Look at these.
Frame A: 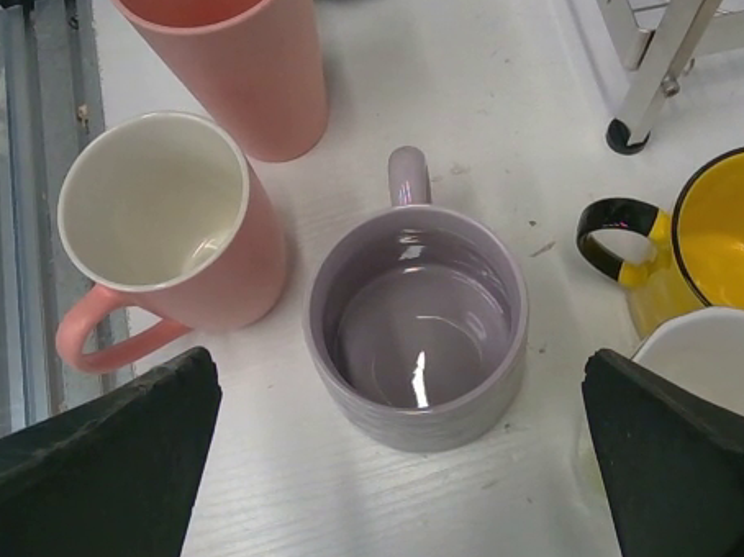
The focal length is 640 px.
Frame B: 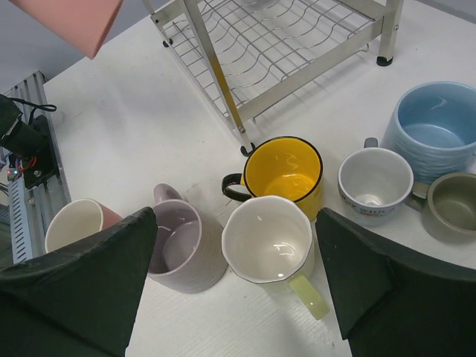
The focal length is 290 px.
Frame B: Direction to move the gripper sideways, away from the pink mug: right.
